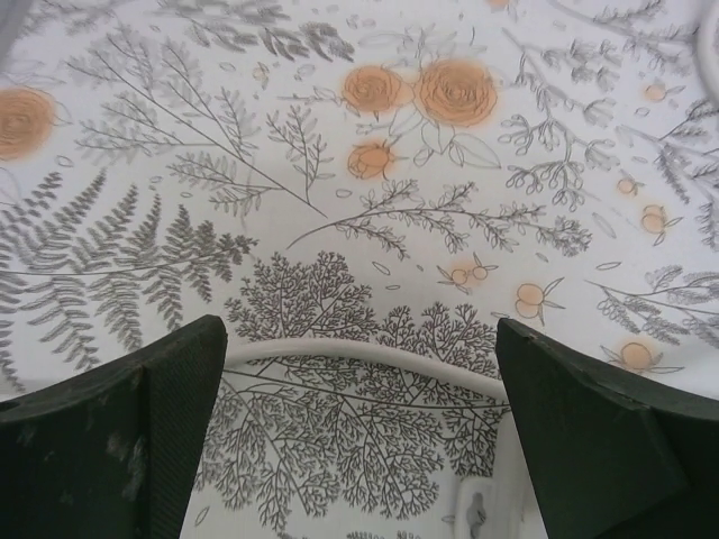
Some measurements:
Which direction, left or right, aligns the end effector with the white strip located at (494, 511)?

right

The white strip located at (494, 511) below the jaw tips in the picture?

yes

